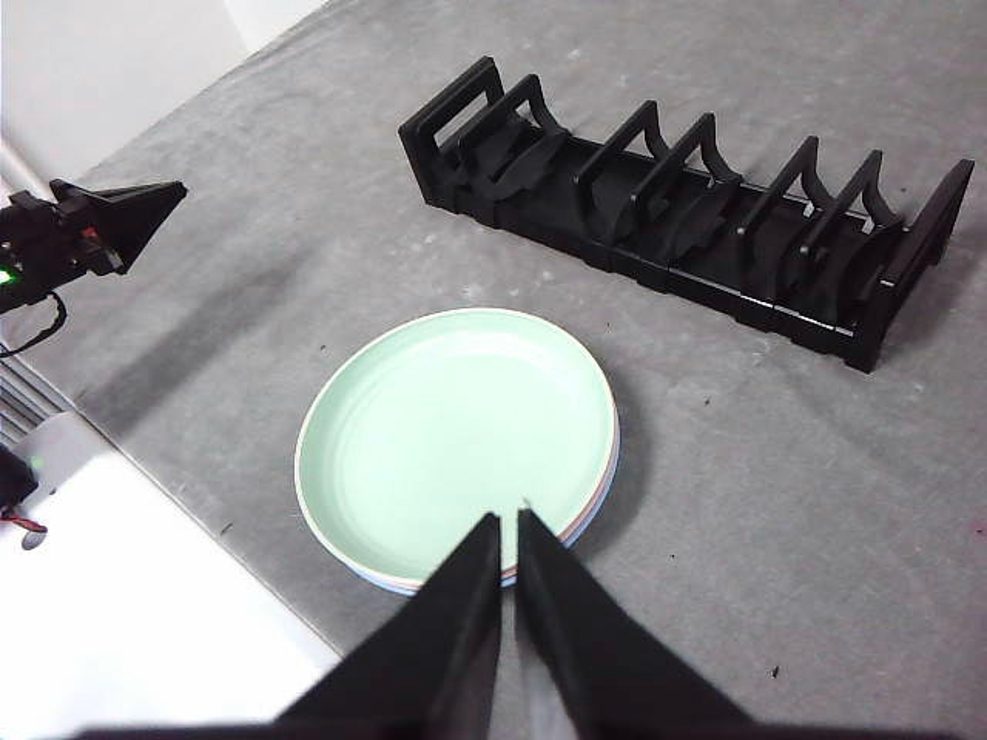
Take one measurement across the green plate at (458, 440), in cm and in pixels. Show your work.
Actual size ≈ 20.4 cm
Edges: (294, 467), (619, 432)
Apparent size = sqrt((619 - 294)^2 + (467 - 432)^2) = 327 px
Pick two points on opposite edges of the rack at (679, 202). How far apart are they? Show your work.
Actual size ≈ 40.6 cm
Edges: (407, 156), (927, 267)
Apparent size = sqrt((927 - 407)^2 + (267 - 156)^2) = 532 px
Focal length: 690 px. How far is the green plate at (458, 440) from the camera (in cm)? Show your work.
Depth = focal length * actual size / apparent size = 690 * 20.4 / 327 = 43.0 cm
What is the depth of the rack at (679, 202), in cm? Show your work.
Depth = focal length * actual size / apparent size = 690 * 40.6 / 532 = 52.7 cm
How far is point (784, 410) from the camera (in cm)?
43.2
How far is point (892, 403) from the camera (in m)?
0.419
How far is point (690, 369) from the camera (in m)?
0.466
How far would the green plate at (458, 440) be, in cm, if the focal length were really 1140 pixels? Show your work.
Depth = focal length * actual size / apparent size = 1140 * 20.4 / 327 = 71.1 cm
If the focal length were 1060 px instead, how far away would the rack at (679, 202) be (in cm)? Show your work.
Depth = focal length * actual size / apparent size = 1060 * 40.6 / 532 = 80.9 cm
